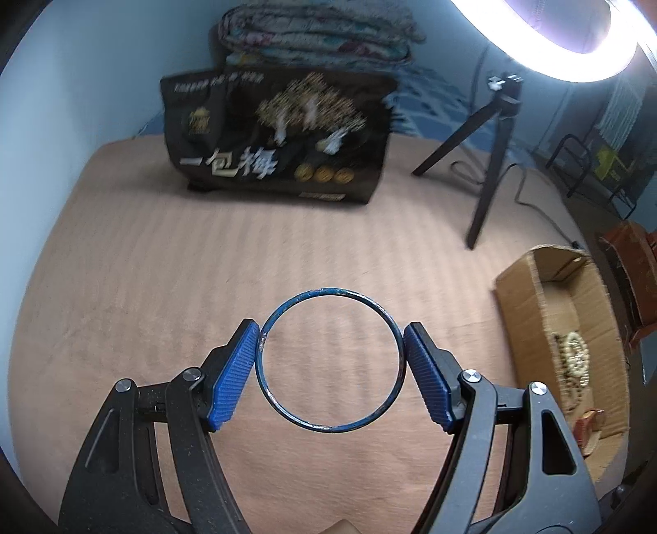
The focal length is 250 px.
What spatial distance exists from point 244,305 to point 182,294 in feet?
0.197

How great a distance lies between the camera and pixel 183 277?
0.205m

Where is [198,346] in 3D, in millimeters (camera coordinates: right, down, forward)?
(-104, 69, 173)

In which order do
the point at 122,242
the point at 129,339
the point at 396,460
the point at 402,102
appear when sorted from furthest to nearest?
the point at 402,102, the point at 122,242, the point at 129,339, the point at 396,460

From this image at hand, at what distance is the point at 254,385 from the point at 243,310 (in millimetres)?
62

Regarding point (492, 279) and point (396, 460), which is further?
point (492, 279)

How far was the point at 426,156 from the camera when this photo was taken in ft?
1.199

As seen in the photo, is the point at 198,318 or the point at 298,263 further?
the point at 298,263

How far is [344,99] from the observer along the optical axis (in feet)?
0.619

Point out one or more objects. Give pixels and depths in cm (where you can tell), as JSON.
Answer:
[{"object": "tan blanket", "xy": [164, 287], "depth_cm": 19.6}, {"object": "black printed bag", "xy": [279, 136], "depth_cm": 21.7}, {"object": "box", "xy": [529, 296], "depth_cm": 16.5}, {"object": "blue metal bangle", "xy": [388, 323]}]

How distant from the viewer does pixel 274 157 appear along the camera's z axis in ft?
0.758

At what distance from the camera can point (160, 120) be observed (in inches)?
16.51

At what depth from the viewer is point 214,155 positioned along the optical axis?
229 mm

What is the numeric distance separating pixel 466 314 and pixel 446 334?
33 mm

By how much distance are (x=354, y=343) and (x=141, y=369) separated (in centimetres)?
18.2

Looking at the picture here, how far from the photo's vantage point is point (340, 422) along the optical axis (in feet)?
0.505

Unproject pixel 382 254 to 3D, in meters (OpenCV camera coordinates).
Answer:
(0.052, -0.005, 0.243)

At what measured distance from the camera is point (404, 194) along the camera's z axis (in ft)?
0.985
